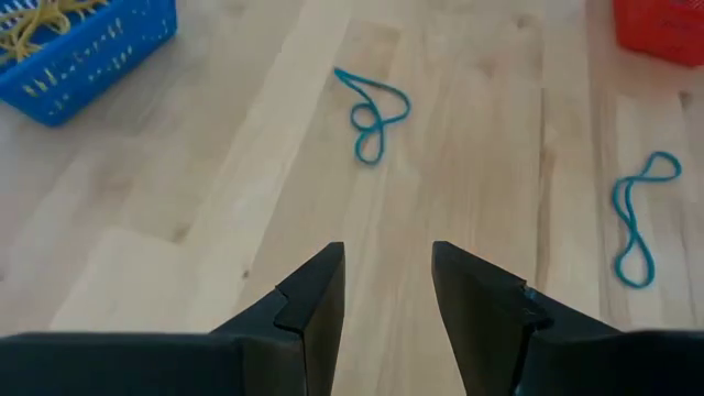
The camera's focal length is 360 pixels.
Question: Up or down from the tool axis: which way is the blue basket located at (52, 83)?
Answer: up

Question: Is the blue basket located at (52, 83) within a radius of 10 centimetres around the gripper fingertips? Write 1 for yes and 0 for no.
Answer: 0

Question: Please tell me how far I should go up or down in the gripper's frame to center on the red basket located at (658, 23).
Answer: up by 9.9 centimetres

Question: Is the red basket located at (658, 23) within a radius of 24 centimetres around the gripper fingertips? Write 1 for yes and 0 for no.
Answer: 0

